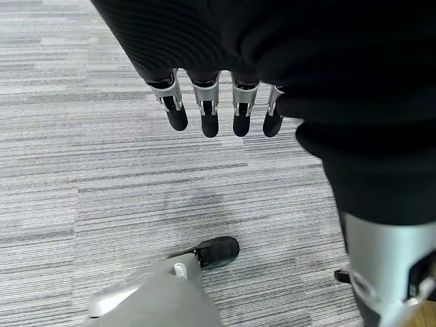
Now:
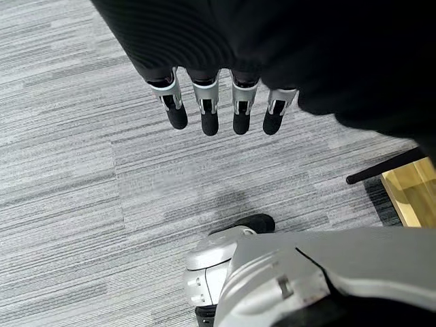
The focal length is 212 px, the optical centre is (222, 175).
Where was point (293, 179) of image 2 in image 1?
[279, 266]
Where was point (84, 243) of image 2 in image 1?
[17, 317]
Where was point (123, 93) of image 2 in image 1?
[106, 134]
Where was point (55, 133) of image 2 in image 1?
[13, 168]
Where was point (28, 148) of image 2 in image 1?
out of view
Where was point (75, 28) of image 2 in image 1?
[68, 50]
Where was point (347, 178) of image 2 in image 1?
[336, 273]
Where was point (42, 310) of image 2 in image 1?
out of view
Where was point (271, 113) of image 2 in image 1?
on the gripper
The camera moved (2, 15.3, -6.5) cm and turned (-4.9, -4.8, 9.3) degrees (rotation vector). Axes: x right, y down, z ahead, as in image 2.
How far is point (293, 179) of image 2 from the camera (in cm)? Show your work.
In image 1: (279, 266)
Lens distortion: small
Corrected for the turn = (279, 266) rotated by (4.9, 4.8, -9.3) degrees = (309, 236)
Disparity in y = 236 - 179 = 57 px
Pixels from centre = 236 - 175 = 61 px
Depth = (focal length * move down - pixels from centre * move ahead) / disparity = (212 * 15.3 - 61 * (-6.5)) / 57 = (3243.6 - (-396.5)) / 57 = 3640.1 / 57 = 63.9 cm
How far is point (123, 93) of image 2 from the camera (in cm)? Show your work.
In image 1: (106, 134)
Lens distortion: small
Corrected for the turn = (106, 134) rotated by (4.9, 4.8, -9.3) degrees = (120, 135)
Disparity in y = 135 - 93 = 42 px
Pixels from centre = 135 - 175 = -40 px
Depth = (focal length * move down - pixels from centre * move ahead) / disparity = (212 * 15.3 - (-40) * (-6.5)) / 42 = (3243.6 - 260) / 42 = 2983.6 / 42 = 71.0 cm
